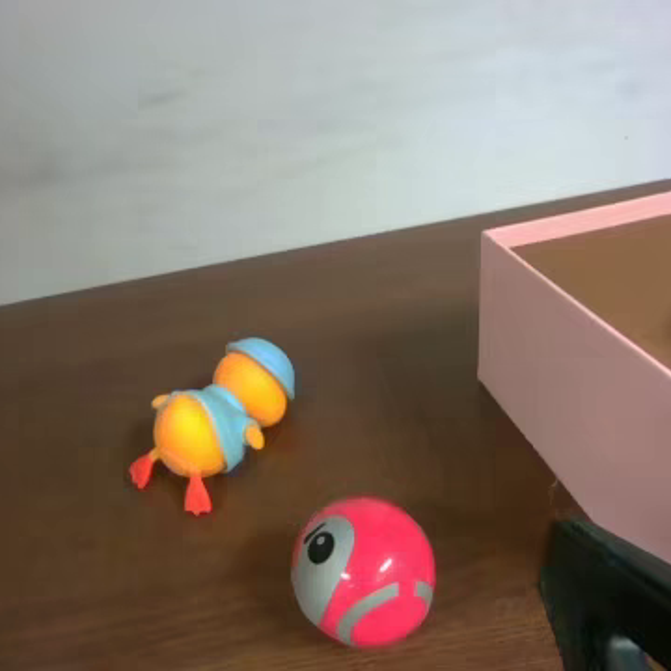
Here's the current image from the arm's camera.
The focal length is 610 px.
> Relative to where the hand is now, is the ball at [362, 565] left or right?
For the ball at [362, 565], it's right.
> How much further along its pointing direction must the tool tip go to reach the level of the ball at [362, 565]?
Around 0.094 metres to go.
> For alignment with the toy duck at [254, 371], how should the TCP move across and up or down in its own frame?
Move the gripper 0.003 metres to the left and 0.111 metres down.
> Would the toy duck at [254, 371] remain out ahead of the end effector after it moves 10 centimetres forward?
Yes
